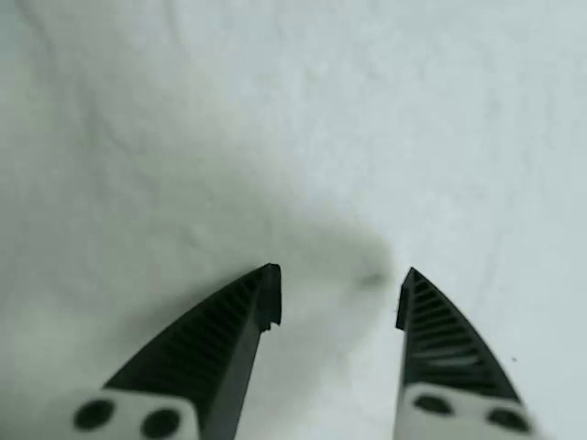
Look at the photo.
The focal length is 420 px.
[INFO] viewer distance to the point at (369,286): 0.135 m
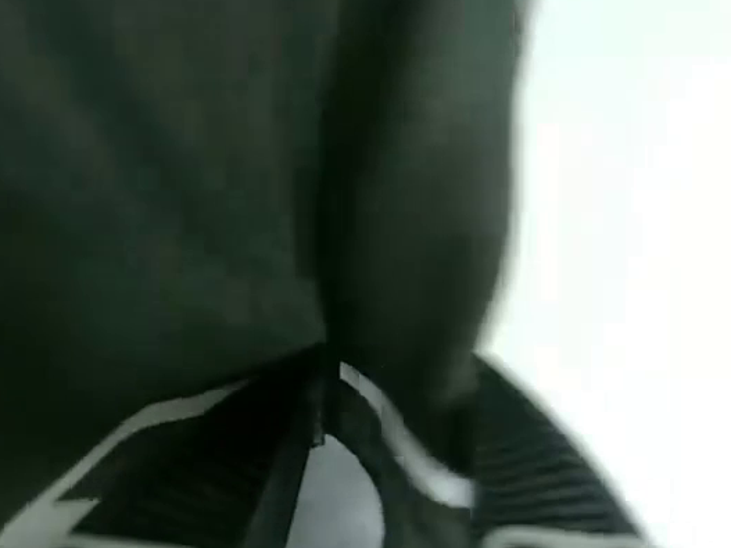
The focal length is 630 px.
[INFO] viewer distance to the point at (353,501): 0.149 m
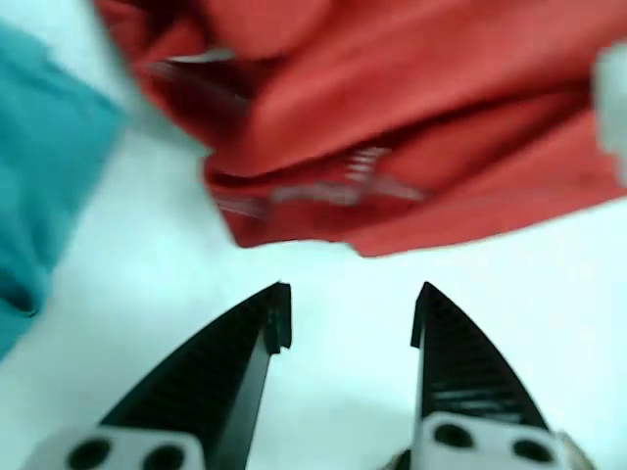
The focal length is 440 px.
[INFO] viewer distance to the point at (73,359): 0.191 m
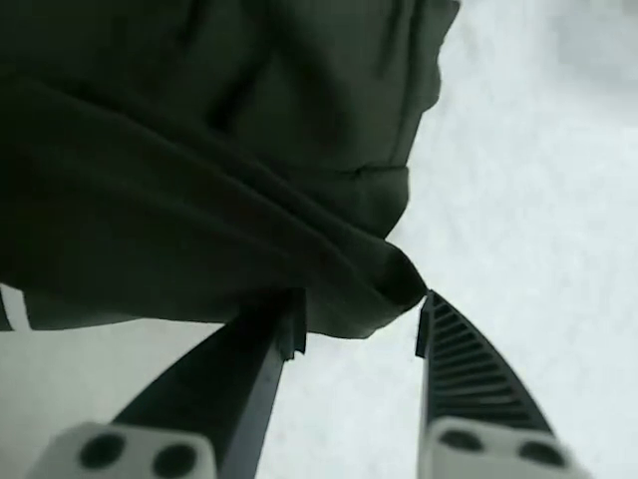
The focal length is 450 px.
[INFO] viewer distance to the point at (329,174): 0.122 m
